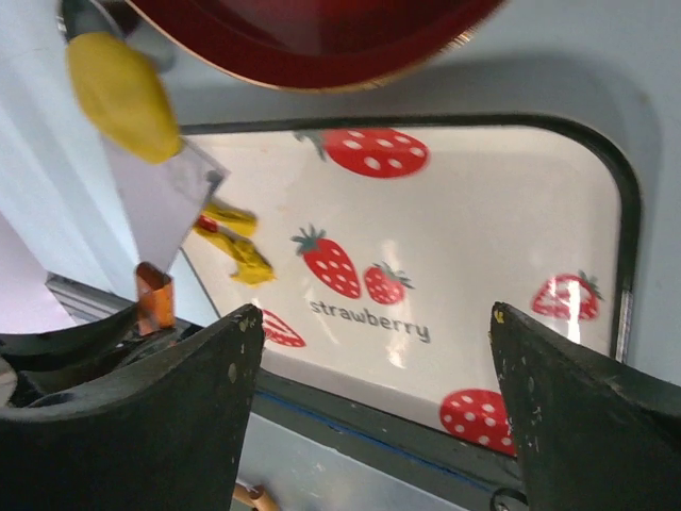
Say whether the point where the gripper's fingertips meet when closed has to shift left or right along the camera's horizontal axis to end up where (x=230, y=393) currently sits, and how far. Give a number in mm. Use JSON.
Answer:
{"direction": "left", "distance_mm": 39}

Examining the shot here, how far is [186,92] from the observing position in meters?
0.31

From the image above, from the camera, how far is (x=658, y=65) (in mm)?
157

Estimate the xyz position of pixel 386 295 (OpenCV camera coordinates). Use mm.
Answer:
(33, 28, 322)

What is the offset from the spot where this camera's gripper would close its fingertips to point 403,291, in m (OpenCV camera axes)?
(0.032, 0.006, 0.160)

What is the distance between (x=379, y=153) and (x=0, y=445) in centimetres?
22.3

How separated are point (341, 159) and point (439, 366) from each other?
171mm

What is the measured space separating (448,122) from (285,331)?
285mm

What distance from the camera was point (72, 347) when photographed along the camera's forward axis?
0.889ft

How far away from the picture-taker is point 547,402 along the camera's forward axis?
0.10 meters

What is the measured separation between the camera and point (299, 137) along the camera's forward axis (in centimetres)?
27.3

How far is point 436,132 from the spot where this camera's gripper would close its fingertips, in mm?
110

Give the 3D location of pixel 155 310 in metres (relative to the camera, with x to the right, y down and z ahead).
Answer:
(-0.117, 0.035, 0.301)

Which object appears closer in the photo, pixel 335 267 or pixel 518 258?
pixel 518 258

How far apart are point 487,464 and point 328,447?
22.8 cm

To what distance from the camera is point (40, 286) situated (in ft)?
2.66

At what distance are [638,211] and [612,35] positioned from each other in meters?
0.07

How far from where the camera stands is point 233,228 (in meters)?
0.37

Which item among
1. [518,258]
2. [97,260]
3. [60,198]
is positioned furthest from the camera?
[97,260]

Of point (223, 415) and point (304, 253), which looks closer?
point (223, 415)

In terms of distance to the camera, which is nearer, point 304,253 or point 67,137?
point 304,253

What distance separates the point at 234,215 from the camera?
365mm

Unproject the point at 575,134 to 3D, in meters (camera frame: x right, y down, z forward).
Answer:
(0.098, -0.050, 0.183)

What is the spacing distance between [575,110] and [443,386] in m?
0.23

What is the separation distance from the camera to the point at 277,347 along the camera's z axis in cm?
46.5

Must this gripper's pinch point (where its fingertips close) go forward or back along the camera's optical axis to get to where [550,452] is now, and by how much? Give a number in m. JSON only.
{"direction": "back", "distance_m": 0.055}

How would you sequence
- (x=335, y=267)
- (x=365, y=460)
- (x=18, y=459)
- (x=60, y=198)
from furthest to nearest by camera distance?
(x=60, y=198) → (x=365, y=460) → (x=335, y=267) → (x=18, y=459)
